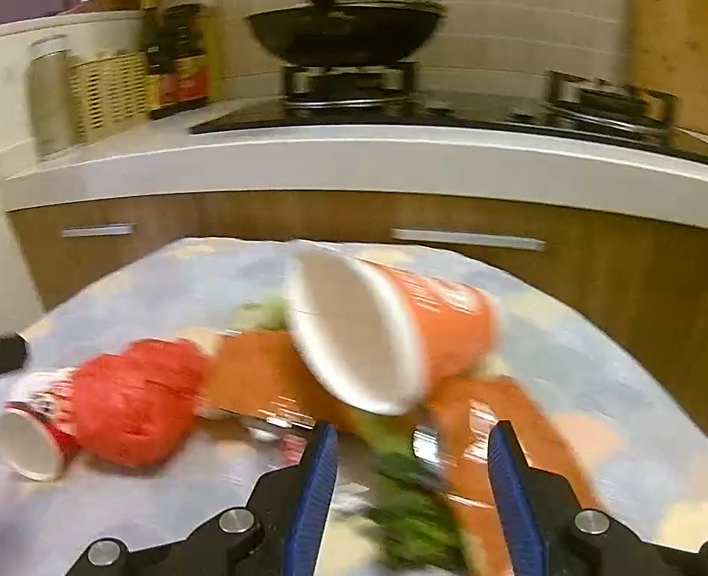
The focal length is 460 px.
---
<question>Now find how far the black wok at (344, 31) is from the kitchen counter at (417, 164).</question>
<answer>Somewhere around 26.7 cm.</answer>
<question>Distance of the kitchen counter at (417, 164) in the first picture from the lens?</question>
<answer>Somewhere near 40.4 cm.</answer>
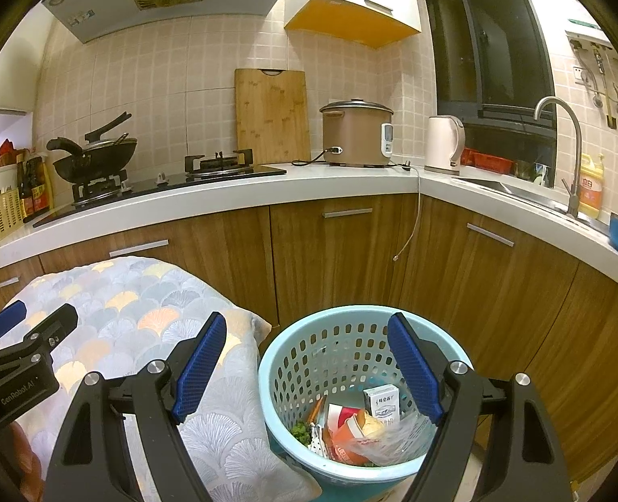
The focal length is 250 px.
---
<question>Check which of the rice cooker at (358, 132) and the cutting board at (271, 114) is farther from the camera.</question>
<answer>The more distant is the cutting board.</answer>
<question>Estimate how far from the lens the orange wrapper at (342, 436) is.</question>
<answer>Estimated at 30.2 cm.</answer>
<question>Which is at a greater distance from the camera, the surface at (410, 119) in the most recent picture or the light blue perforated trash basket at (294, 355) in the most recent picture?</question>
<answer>The surface at (410, 119) in the most recent picture is farther.</answer>
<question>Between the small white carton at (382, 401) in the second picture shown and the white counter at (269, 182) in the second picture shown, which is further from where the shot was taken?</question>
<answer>The white counter is more distant.</answer>
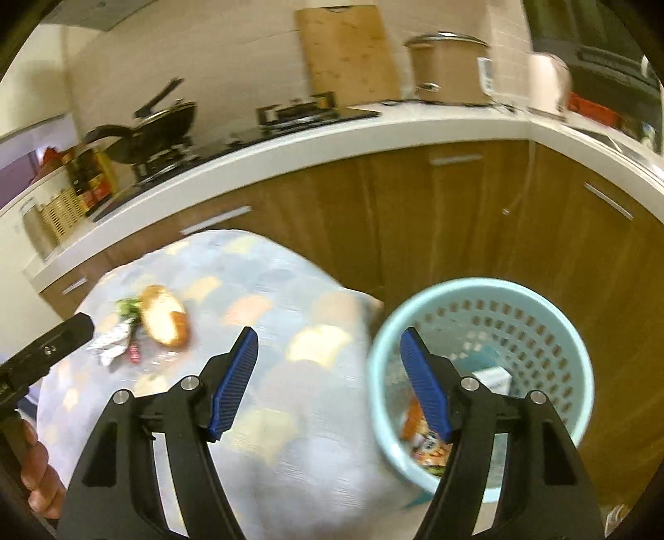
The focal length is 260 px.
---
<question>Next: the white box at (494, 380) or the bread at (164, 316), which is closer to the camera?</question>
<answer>The nearer one is the bread.</answer>
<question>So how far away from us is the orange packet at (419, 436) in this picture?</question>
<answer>I'd estimate 29.0 cm.</answer>
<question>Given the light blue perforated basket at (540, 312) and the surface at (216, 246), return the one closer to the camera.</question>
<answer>The light blue perforated basket at (540, 312) sits closer.</answer>
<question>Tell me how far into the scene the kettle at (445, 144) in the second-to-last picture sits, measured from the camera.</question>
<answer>The camera is 79.0 cm from the kettle at (445, 144) in the second-to-last picture.</answer>
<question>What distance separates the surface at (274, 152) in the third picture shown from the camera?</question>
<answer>Depth: 38.0 cm.</answer>
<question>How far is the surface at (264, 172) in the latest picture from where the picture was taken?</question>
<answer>Roughly 39.6 cm from the viewpoint.</answer>
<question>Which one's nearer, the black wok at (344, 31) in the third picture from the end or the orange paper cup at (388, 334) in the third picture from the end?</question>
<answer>It's the orange paper cup.</answer>
